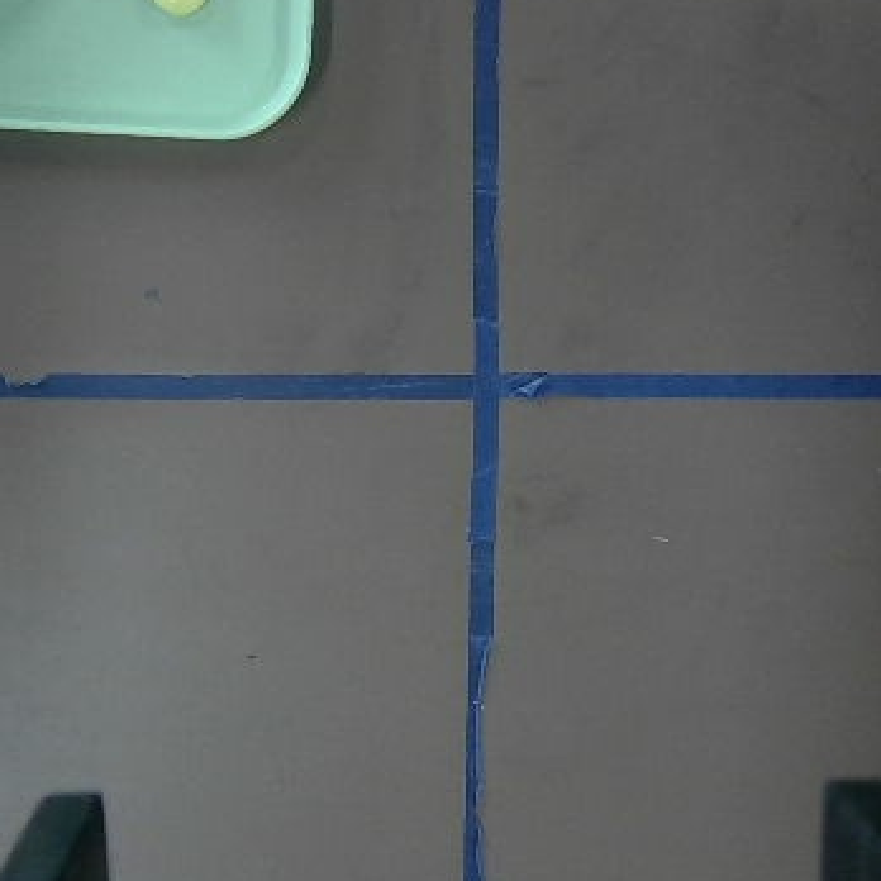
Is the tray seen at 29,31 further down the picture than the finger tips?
No.
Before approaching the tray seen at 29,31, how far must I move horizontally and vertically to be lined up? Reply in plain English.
Correction is 14.5 cm left and 16.5 cm up.
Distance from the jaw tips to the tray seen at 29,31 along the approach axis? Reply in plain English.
30.7 cm from the fingertips.
